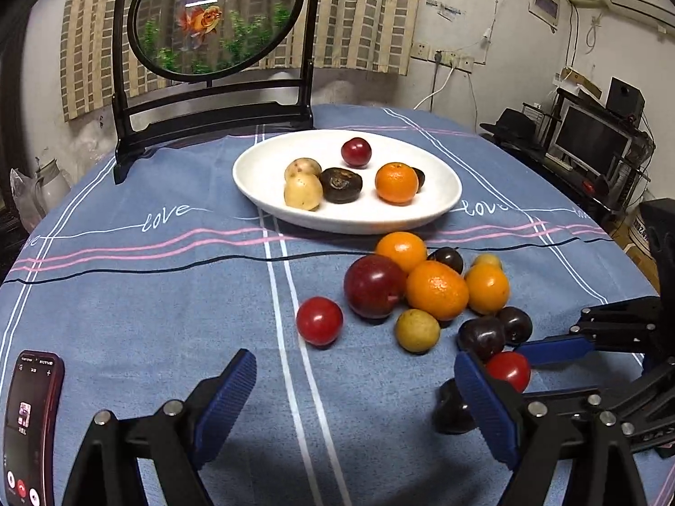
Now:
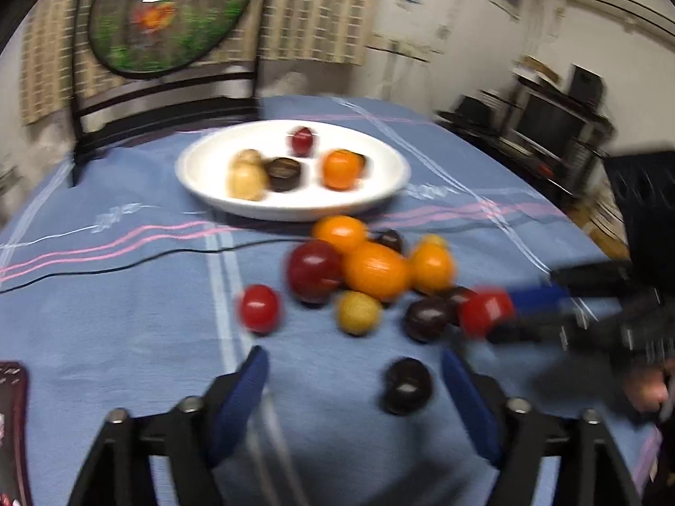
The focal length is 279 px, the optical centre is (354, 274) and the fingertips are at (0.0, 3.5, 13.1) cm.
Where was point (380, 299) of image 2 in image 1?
[439, 318]
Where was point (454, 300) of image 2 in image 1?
[509, 321]
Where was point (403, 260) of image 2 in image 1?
[460, 279]
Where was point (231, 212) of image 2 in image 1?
[287, 221]
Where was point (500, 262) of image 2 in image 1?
[549, 283]
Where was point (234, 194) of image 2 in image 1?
[290, 203]
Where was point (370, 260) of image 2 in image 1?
[430, 278]
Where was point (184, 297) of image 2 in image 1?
[237, 304]
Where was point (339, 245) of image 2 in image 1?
[399, 261]
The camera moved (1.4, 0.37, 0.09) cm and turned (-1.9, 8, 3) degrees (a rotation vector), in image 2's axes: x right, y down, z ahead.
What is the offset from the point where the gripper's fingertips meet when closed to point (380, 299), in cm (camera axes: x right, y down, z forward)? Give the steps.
Match in image 1: (439, 318)
Lens distortion: too large to triangulate
Depth ~ 17.8 cm
Right of the camera = (x - centre x) * depth / focal length = (380 - 354) * 17.8 / 279 = 1.7 cm
Down from the camera = (y - centre y) * depth / focal length = (299 - 274) * 17.8 / 279 = 1.6 cm
From the fingertips = (right, down, depth) - fingertips = (1.7, 1.6, 17.8) - (0.0, 3.5, 13.1) = (1.7, -1.9, 4.7) cm
Between the fingers? no
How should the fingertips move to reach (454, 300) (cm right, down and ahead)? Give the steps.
Match in image 1: (509, 321)
Lens distortion: too large to triangulate
Depth ~ 18.2 cm
Right of the camera ~ 6.9 cm
Down from the camera ~ 1.7 cm
From the fingertips = (right, down, depth) - fingertips = (6.9, 1.7, 18.2) - (0.0, 3.5, 13.1) = (6.9, -1.8, 5.1) cm
Between the fingers? no
